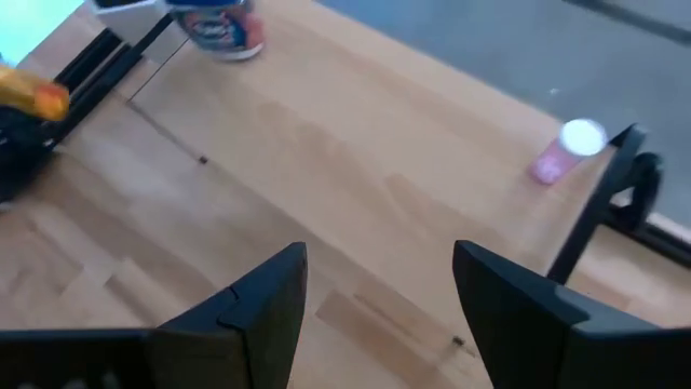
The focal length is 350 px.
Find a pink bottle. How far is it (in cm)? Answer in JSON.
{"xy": [579, 142], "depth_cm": 22.3}
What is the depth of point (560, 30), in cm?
147.7
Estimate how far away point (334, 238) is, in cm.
28.3
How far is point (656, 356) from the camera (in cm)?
4.4
